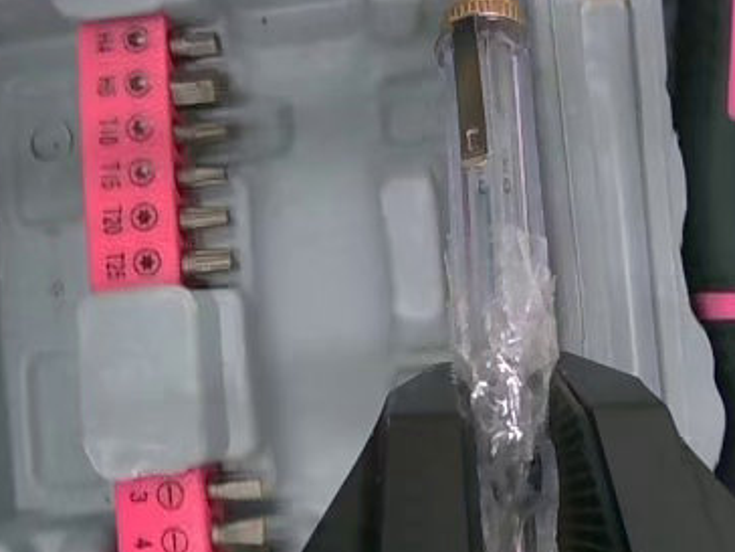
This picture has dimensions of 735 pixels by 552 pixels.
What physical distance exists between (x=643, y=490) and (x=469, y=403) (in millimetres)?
27

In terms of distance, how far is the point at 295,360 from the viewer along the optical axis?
0.143 metres

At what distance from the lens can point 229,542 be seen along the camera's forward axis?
0.445 ft

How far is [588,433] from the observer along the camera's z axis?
0.072 m

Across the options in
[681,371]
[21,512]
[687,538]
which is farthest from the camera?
[21,512]

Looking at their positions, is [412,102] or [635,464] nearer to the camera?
[635,464]

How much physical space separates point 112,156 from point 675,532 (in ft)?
0.370

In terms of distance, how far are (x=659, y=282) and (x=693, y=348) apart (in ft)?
0.040

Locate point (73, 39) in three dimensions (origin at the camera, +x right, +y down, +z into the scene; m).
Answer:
(-0.055, -0.044, 0.156)

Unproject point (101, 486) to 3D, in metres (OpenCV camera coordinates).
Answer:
(-0.049, 0.039, 0.149)

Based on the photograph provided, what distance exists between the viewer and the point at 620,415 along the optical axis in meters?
0.073

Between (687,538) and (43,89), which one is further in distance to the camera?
(43,89)

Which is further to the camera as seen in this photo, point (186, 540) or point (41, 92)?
point (41, 92)

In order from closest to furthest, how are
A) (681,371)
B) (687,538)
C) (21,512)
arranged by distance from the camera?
(687,538)
(681,371)
(21,512)

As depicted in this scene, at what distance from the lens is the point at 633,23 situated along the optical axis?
0.128 m

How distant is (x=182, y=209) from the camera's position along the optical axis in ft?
0.465

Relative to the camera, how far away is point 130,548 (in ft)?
0.442

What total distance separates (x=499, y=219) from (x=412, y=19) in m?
0.053

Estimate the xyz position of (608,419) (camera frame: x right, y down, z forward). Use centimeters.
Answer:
(2.3, 1.3, 7.3)

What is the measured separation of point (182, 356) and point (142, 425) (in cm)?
1.3

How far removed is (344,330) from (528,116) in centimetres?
5.2

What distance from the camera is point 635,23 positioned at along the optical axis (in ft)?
0.419

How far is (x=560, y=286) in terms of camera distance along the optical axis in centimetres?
12.6
